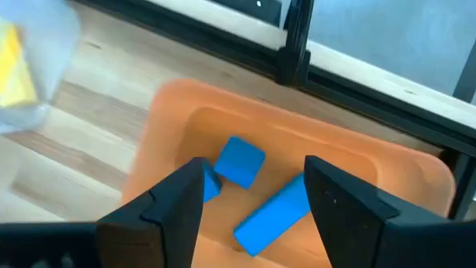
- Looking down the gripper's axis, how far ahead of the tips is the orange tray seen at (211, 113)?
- The orange tray seen at (211, 113) is 0.125 meters ahead.
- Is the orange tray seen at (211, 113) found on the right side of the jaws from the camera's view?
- No
